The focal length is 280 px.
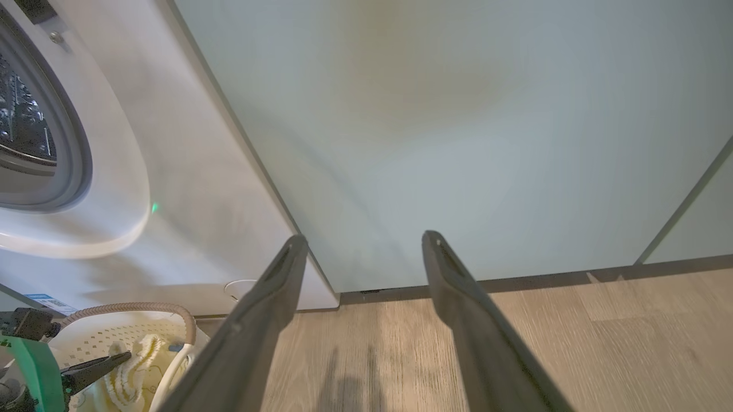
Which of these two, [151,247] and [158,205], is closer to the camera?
[158,205]

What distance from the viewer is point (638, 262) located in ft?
1.168

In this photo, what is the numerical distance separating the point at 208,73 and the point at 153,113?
0.202 ft

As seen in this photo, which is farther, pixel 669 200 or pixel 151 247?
pixel 151 247

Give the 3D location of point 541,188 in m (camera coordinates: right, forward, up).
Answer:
(0.168, 0.263, 0.018)

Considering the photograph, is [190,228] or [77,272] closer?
[190,228]

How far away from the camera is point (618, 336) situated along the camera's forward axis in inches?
15.03

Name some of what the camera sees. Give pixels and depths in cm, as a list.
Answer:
- floor (601,344): 38.0 cm

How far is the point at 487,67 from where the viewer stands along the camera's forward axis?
0.184m

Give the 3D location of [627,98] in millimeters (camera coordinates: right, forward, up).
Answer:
(195, 197, 81)

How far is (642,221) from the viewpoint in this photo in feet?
0.969

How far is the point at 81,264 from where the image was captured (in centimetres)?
38.4

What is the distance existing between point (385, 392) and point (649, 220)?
15.48 inches

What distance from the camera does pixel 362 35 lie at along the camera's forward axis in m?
0.172

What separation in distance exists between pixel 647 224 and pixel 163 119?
0.494m

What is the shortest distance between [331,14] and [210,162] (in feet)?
0.535

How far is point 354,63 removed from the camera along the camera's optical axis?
184 mm

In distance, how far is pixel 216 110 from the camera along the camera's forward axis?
0.211m
